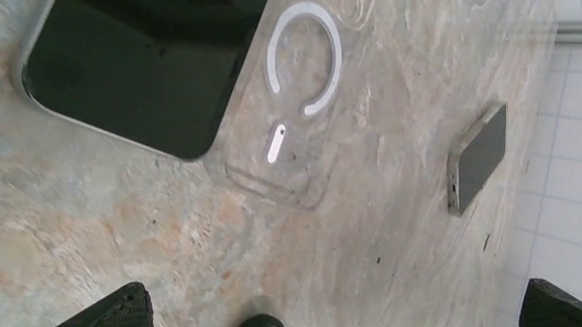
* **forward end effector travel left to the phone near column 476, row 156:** 0.32 meters.
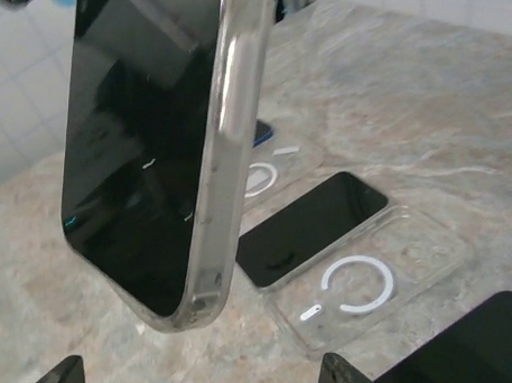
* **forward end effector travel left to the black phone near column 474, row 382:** 0.13 meters.
